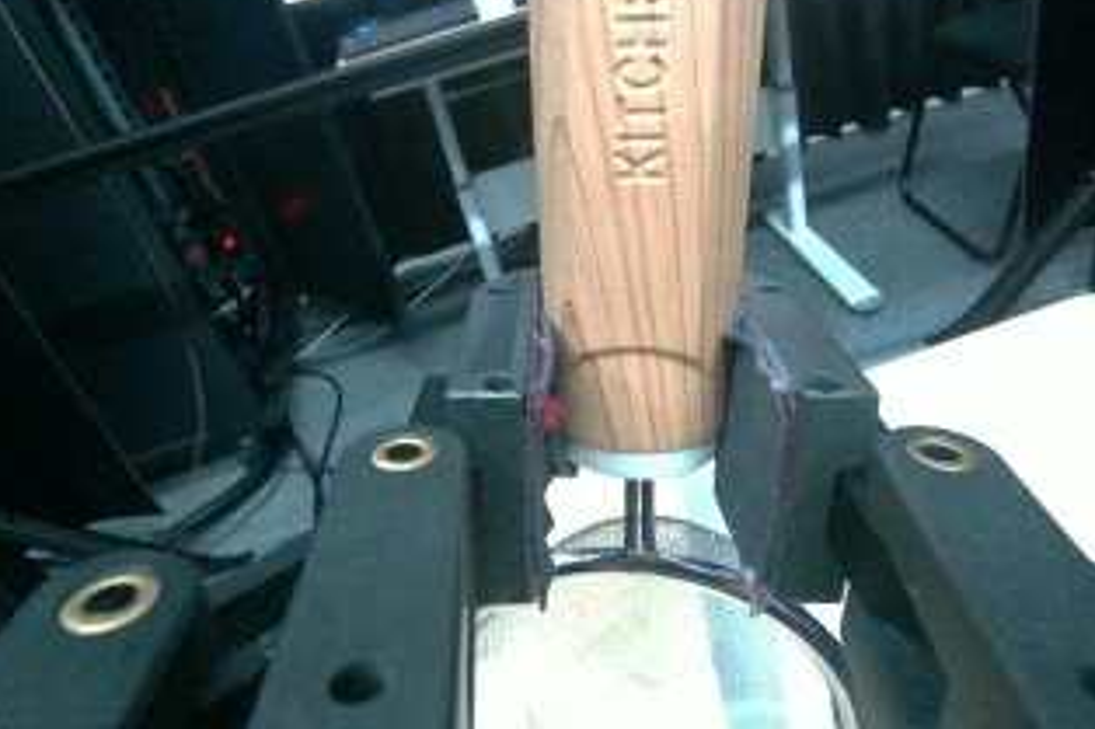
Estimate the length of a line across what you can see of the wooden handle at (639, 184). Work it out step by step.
Real span ≈ 2.4 cm
Edge pixels: (542, 184), (748, 184)
Span in pixels = 748 - 542 = 206 px
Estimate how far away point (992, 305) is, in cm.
130.8
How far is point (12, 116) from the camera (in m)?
1.169
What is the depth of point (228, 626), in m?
0.064
